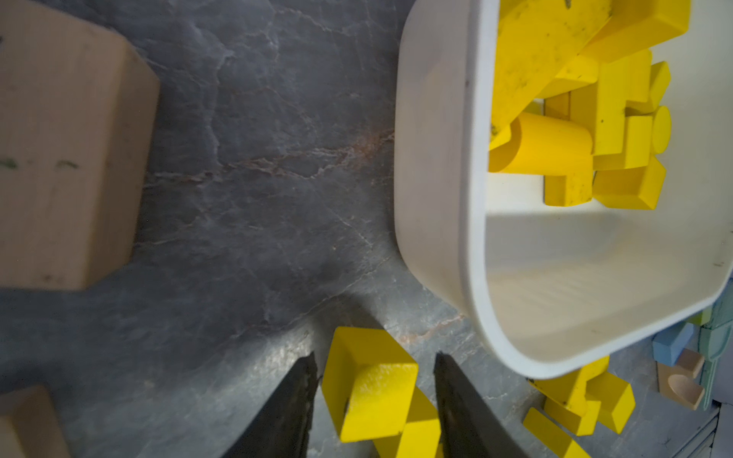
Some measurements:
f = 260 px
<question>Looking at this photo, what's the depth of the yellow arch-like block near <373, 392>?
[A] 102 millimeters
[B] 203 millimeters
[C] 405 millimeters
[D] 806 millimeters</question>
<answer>[A]</answer>
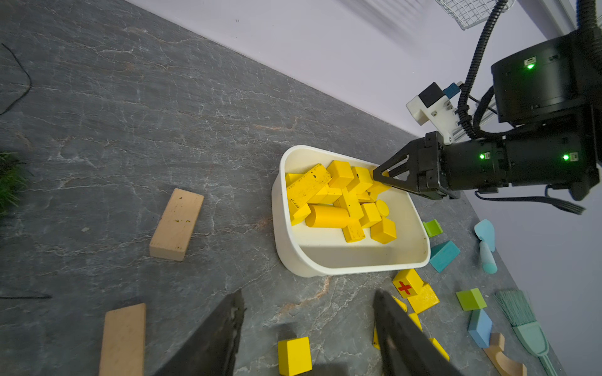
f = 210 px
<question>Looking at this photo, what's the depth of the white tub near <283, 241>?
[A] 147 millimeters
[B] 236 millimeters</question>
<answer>[B]</answer>
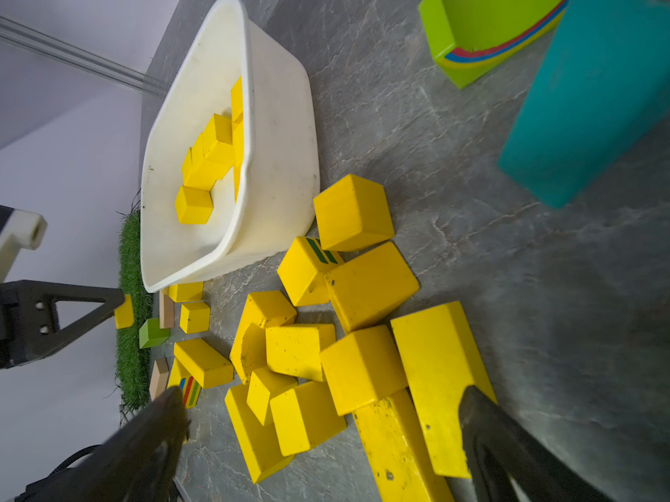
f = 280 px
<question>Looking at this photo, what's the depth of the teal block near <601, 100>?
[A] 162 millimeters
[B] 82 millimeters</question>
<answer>[B]</answer>
